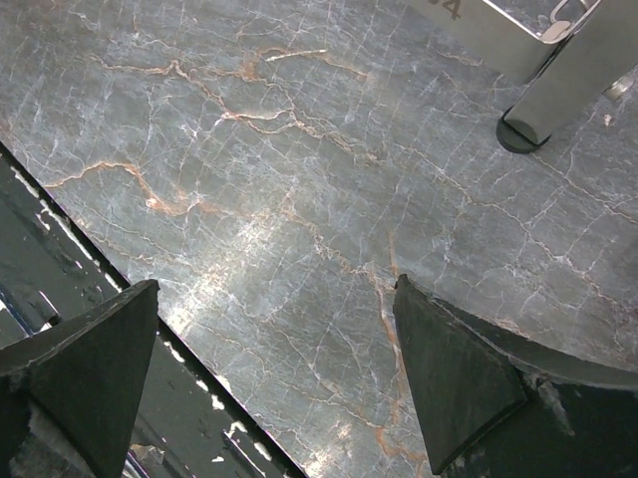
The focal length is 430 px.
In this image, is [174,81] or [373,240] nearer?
[373,240]

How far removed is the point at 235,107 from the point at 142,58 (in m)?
0.070

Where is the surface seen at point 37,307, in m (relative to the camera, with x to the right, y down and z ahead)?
(-0.169, 0.041, 0.243)

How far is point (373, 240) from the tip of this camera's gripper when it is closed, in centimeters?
8.6

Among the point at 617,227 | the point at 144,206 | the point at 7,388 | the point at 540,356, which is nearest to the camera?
the point at 7,388

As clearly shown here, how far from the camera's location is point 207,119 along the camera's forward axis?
24.1 cm

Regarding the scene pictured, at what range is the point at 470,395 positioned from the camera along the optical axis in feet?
0.306

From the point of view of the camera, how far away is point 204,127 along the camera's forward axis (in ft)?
0.789

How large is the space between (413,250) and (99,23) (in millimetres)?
236

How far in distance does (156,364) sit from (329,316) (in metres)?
0.100

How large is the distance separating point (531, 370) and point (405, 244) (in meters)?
0.145

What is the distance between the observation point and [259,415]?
8.67 inches

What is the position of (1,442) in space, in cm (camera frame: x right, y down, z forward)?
(-4.8, 3.1, 6.1)

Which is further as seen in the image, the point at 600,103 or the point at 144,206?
the point at 144,206

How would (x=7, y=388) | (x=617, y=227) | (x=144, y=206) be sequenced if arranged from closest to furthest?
(x=7, y=388) → (x=617, y=227) → (x=144, y=206)

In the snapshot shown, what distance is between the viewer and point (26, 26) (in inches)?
10.48

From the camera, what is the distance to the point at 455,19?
0.548 ft

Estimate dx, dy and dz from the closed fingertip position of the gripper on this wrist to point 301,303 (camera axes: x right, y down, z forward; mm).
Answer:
(6, 16, 74)

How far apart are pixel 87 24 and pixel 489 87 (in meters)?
0.242

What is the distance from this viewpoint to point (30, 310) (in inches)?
9.59

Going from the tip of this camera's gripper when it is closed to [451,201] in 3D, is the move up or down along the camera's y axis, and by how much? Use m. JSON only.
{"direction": "up", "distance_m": 0.036}

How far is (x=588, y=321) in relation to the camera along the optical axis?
0.671 feet

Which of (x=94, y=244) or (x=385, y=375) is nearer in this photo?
(x=385, y=375)

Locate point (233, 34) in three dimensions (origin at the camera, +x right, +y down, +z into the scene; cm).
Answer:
(-4.9, -11.8, 24.4)

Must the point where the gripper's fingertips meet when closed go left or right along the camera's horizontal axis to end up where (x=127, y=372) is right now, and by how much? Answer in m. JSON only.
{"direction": "left", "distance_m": 0.037}

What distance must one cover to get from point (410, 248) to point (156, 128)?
0.159m

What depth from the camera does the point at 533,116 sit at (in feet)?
0.625
